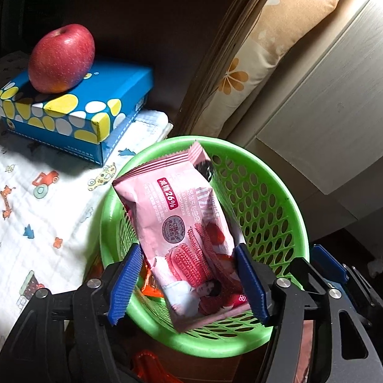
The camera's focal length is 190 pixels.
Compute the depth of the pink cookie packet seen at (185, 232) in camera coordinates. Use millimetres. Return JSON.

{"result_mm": 123}

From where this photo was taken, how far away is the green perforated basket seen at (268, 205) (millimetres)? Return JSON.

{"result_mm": 294}

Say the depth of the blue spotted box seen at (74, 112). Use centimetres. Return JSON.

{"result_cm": 15.7}

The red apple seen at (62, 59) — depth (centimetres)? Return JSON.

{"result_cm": 12.5}

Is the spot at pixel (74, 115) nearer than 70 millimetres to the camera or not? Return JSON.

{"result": false}

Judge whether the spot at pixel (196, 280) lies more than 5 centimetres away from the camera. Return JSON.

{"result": true}

